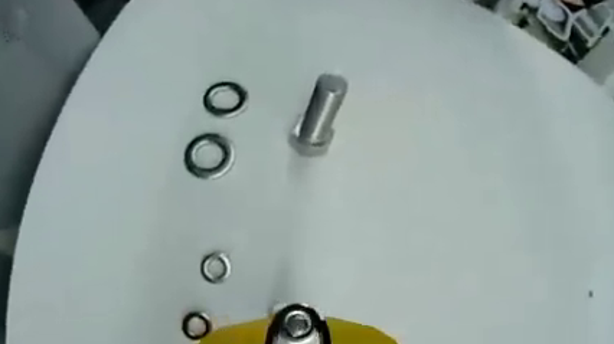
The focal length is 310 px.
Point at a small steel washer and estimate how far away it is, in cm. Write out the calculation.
Pixel: (219, 87)
Edge pixels: (203, 99), (247, 99)
Span in the image = 247 - 203 = 44 px
Actual span ≈ 3.5 cm
Distance = focal length · actual span / span in the image = 310 · 3.5 / 44 = 24.7 cm
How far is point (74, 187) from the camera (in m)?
0.19
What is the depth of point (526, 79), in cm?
33.6
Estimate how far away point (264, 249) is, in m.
0.20
